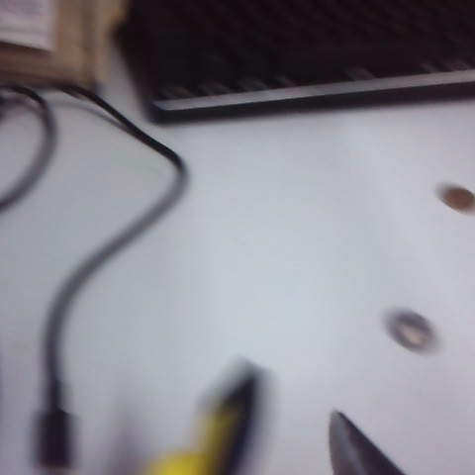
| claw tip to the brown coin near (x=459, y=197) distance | 22 cm |
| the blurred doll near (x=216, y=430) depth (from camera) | 10 cm |
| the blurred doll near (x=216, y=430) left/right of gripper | right |
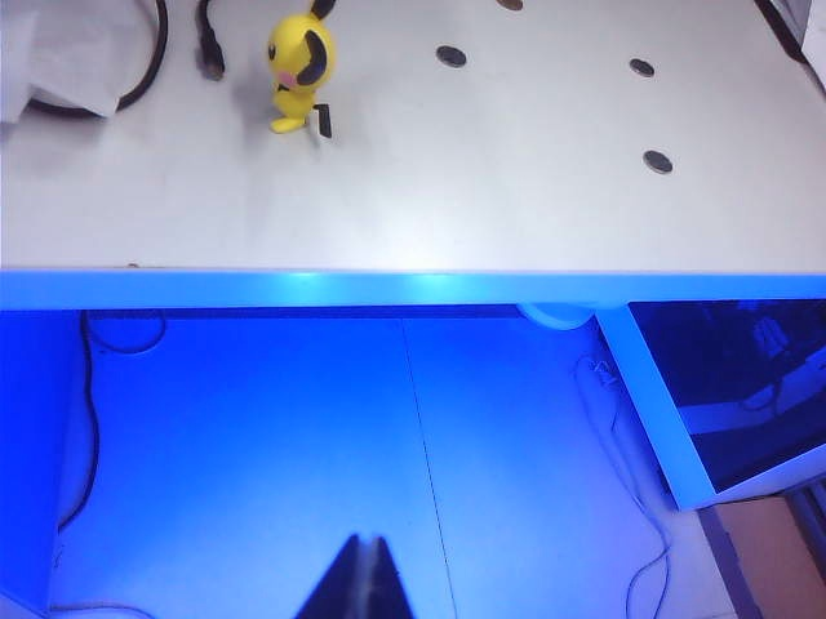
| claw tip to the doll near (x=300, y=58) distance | 22 cm |
